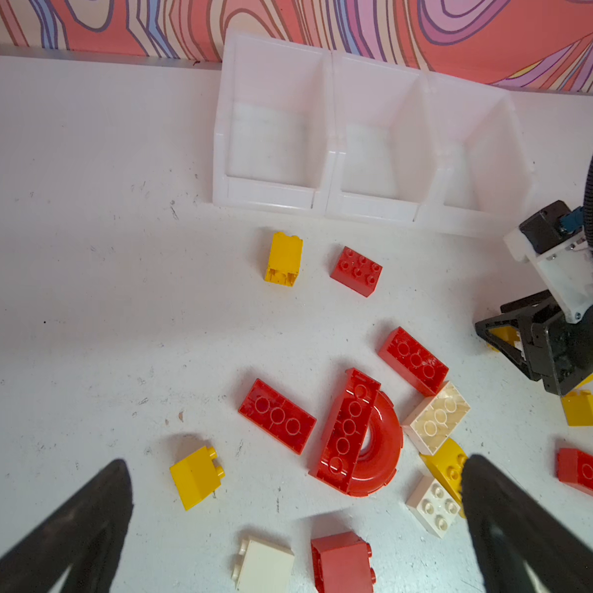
How far left or right should I steer the arm to line up with the red D-shaped arch located at [359, 436]? Give it in cm. Leave out the unit. Positive means right. 6.1
From the fingertips, how far forward (along the gripper axis) is the yellow sloped lego located at [198, 475]? Give it in cm. Leave out the unit. 10.8
What forward advance puts the fingertips level with the red D-shaped arch located at [359, 436]? Give it in cm. Leave out the unit. 15.0
The yellow sloped lego located at [198, 475] sits on which side of the fingers, left or right? left
